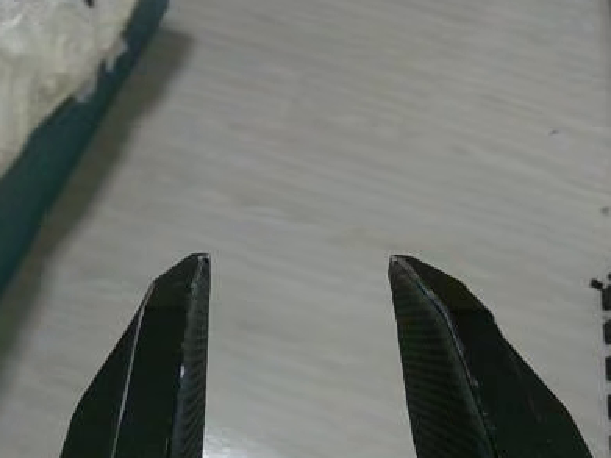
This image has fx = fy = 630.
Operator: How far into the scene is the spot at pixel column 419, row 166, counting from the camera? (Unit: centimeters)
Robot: I'd estimate 105.6 cm.
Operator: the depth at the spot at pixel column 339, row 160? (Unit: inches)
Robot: Estimated at 40.6 in.
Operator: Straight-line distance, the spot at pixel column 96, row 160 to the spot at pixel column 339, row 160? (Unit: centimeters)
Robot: About 38.3 cm apart.
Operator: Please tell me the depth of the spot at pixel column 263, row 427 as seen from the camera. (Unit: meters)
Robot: Its depth is about 0.796 m.
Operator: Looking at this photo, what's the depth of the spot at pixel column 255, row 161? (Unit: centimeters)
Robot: The depth is 99.9 cm.
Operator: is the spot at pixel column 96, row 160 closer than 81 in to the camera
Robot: yes
